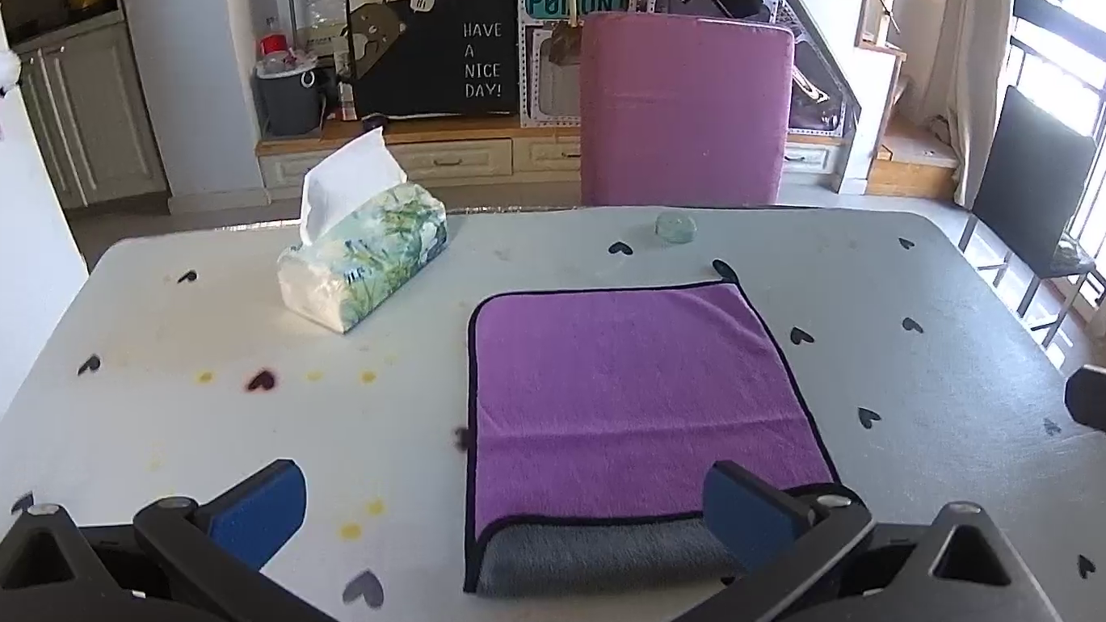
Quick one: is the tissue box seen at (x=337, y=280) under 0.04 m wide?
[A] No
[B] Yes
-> A
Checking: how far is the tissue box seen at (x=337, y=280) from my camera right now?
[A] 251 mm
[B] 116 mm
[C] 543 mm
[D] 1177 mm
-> C
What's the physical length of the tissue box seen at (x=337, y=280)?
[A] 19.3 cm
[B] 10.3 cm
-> A
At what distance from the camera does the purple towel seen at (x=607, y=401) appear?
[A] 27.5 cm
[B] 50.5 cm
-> B
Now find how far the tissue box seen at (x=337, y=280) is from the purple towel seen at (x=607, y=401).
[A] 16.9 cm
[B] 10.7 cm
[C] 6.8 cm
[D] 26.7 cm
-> D
